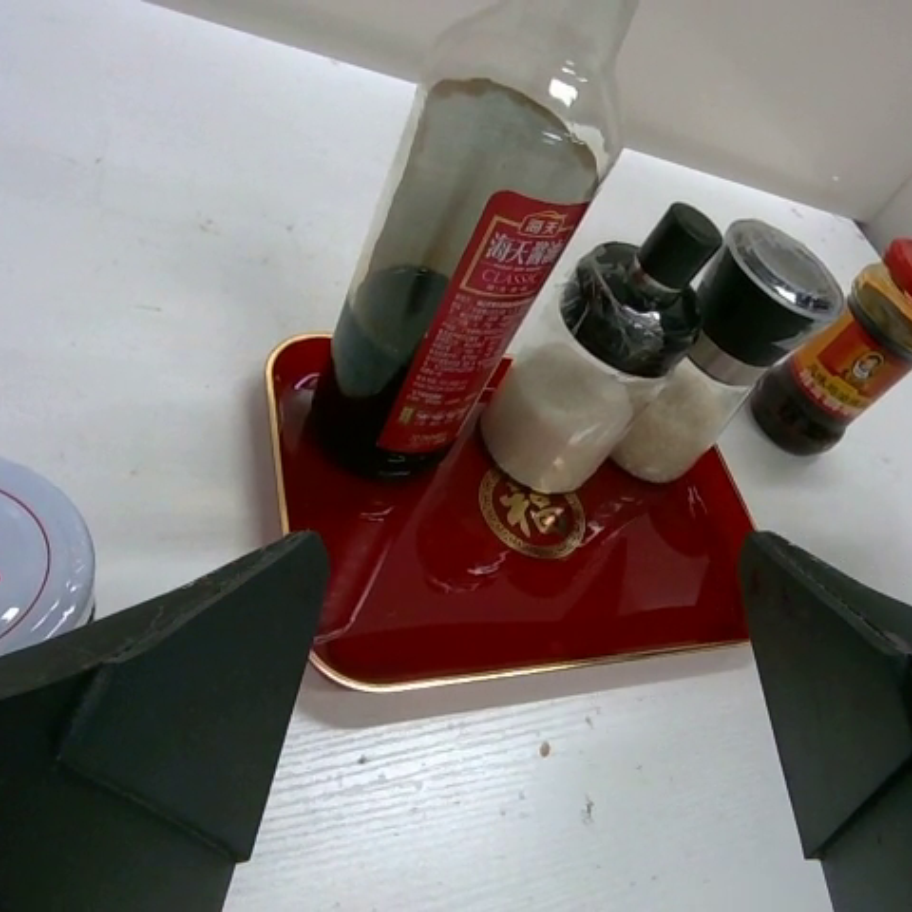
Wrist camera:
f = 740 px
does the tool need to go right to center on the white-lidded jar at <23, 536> No.
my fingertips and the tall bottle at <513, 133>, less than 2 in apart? No.
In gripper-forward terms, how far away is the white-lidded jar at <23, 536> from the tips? Approximately 6 mm.
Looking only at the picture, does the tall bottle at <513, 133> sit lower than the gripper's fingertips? No.
